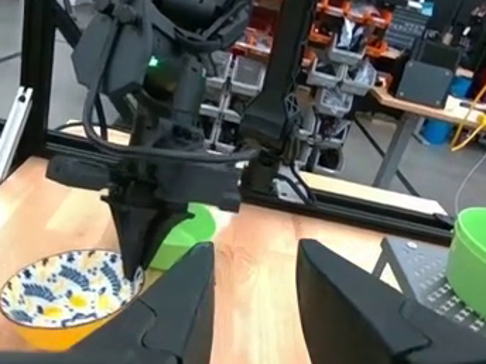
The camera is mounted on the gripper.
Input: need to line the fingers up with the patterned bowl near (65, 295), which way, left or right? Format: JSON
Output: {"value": "left"}
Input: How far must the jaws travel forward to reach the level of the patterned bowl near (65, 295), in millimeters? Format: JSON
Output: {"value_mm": 263}
